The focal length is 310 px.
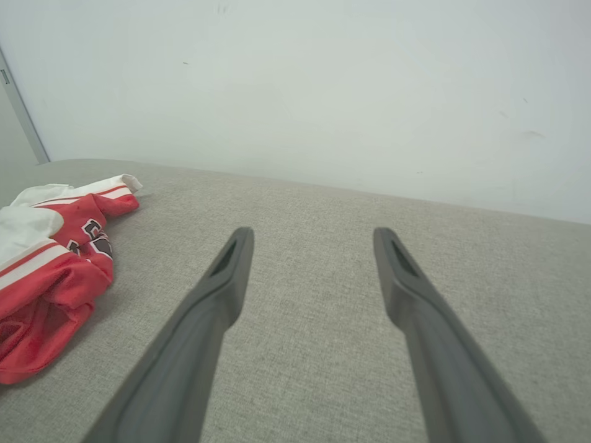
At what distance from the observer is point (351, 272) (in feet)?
0.915

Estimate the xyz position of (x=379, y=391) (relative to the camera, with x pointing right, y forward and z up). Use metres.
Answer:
(0.054, 0.189, -0.109)

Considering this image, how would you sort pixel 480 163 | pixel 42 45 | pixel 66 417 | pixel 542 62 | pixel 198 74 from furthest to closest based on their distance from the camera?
pixel 42 45 > pixel 198 74 > pixel 480 163 > pixel 542 62 > pixel 66 417

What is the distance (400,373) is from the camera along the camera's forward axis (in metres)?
0.197

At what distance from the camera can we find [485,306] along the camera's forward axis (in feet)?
0.786

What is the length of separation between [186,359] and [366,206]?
0.352 m

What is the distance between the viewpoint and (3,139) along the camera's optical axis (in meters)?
0.847

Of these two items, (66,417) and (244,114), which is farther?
(244,114)

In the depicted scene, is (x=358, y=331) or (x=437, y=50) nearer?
(x=358, y=331)

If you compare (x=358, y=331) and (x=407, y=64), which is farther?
(x=407, y=64)

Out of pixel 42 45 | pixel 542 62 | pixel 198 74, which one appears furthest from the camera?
pixel 42 45

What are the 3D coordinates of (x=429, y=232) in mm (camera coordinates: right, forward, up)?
(152, 334, -12)

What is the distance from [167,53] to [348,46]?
381mm

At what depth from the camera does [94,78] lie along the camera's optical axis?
0.733 m

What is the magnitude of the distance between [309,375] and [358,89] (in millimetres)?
478

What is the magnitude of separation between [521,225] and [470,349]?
378 mm

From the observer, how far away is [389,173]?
57.7 cm

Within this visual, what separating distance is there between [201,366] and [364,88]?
54.3 cm

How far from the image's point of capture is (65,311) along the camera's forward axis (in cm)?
23.9

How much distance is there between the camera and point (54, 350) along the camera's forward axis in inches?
8.61

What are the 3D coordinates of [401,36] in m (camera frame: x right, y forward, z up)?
(0.167, 0.461, 0.293)

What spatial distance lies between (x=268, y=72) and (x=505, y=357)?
56.3 centimetres

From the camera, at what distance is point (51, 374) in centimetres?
21.4
